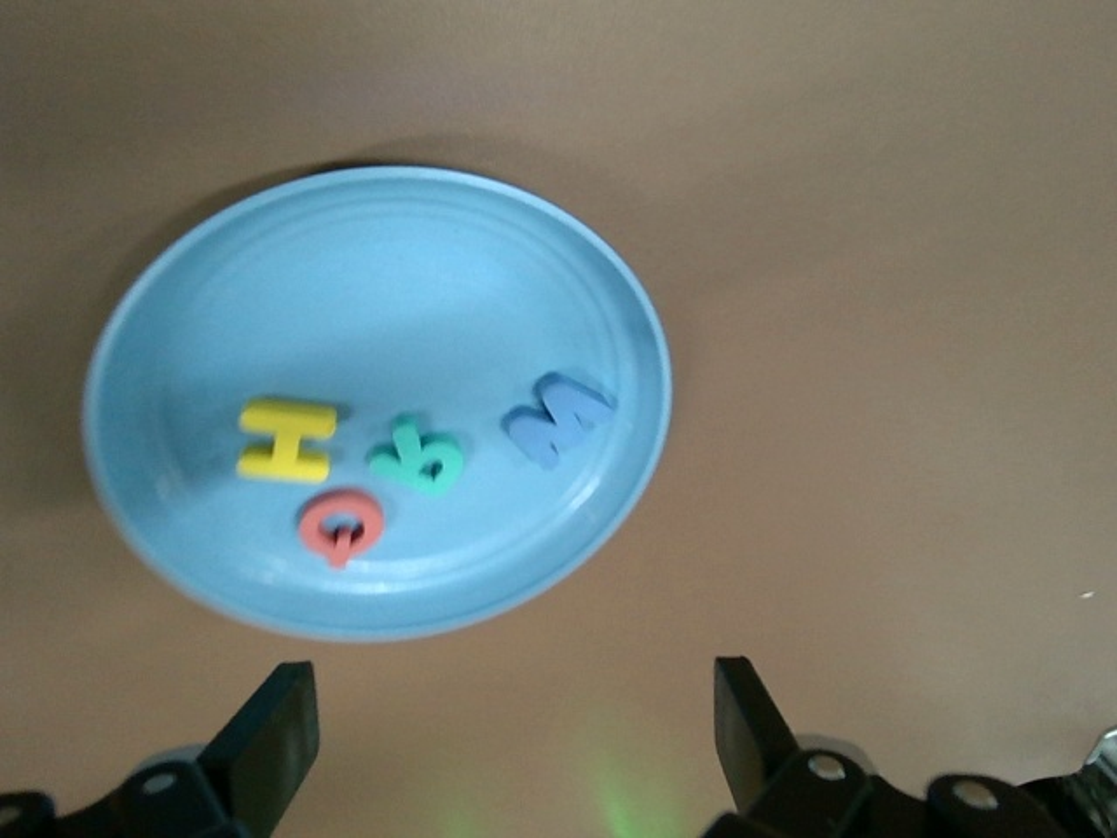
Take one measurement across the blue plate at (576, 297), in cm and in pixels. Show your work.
Physical size ~ 19.4 cm
Edges: (82, 425), (671, 383)
Apparent size = sqrt((671 - 82)**2 + (425 - 383)**2) = 590 px
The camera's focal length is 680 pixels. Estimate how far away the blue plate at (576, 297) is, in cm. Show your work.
Distance from the camera = focal length * physical size / apparent size = 680 * 19.4 / 590 = 22.4 cm
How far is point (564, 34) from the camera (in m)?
0.203
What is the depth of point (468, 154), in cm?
21.4
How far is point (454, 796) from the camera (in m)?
0.429
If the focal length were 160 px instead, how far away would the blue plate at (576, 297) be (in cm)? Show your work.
Distance from the camera = focal length * physical size / apparent size = 160 * 19.4 / 590 = 5.3 cm
